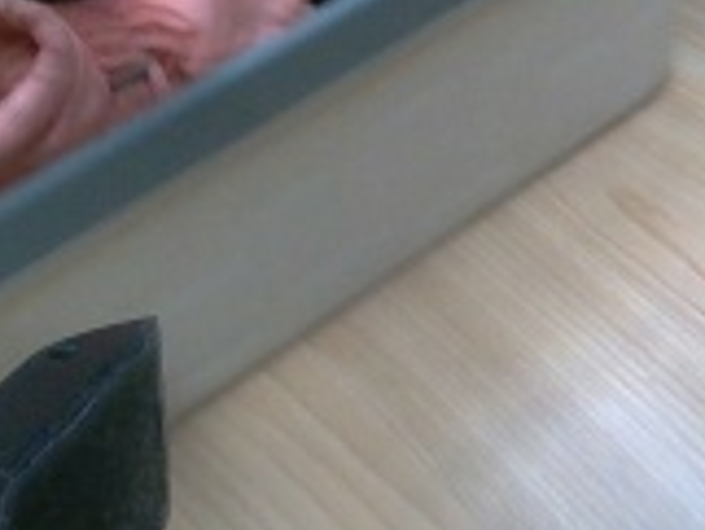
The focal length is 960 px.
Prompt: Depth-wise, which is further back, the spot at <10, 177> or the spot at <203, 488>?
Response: the spot at <203, 488>

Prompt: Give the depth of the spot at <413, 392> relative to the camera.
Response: approximately 23.7 cm

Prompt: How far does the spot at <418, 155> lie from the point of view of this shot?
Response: approximately 23.6 cm

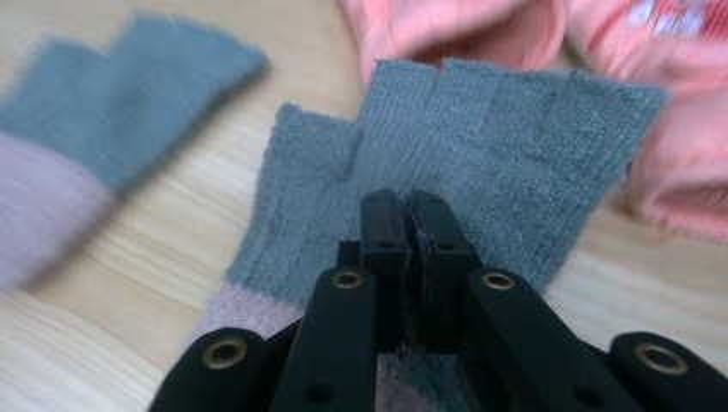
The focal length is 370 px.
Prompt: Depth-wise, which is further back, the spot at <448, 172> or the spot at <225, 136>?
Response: the spot at <225, 136>

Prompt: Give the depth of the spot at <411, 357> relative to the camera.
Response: approximately 8.2 cm

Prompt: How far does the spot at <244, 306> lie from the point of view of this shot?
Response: approximately 11.6 cm

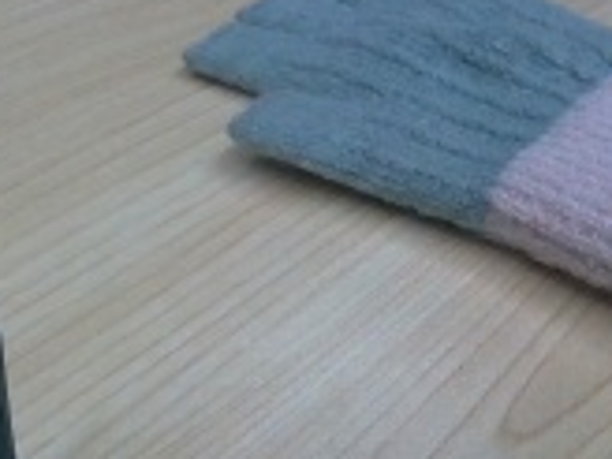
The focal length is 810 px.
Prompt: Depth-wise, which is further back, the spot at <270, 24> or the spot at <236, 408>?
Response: the spot at <270, 24>

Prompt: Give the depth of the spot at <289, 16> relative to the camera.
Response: approximately 23.3 cm

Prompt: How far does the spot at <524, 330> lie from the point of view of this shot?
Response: approximately 16.1 cm

